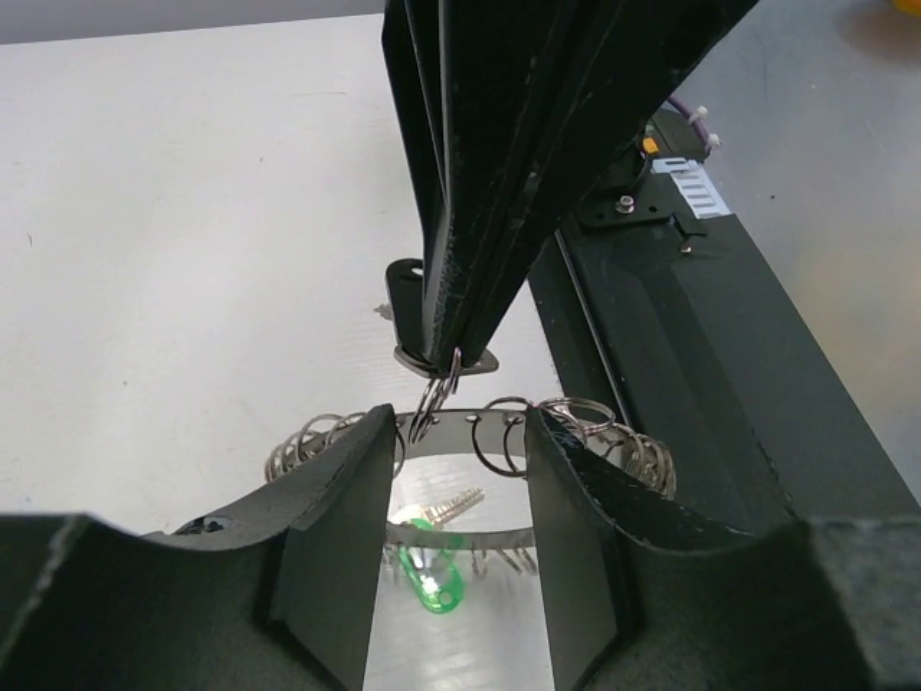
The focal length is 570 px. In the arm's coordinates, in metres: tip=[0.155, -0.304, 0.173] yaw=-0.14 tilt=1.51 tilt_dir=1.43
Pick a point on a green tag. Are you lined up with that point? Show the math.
Green tag: pixel (433, 575)
Spot straight below the gripper: (457, 419)
Offset right in the image ≈ -0.011 m
Offset up in the image ≈ 0.002 m
Image right, in the arm's axes = (cos(yaw), sin(yaw)) = (cos(-0.14), sin(-0.14)) = (0.990, -0.140)
Image up, in the arm's axes = (-sin(yaw), cos(yaw)) = (0.140, 0.990)
Move = offset right × image right + offset up × image up = -0.011 × (0.990, -0.140) + 0.002 × (0.140, 0.990) = (-0.011, 0.004) m
Goal = tip + move = (0.155, -0.304) + (-0.011, 0.004) = (0.144, -0.300) m
Length of the move = √((-0.011)² + 0.004²) = 0.012 m
Lined up (within 0.02 m)? 0.012 < 0.02, so yes
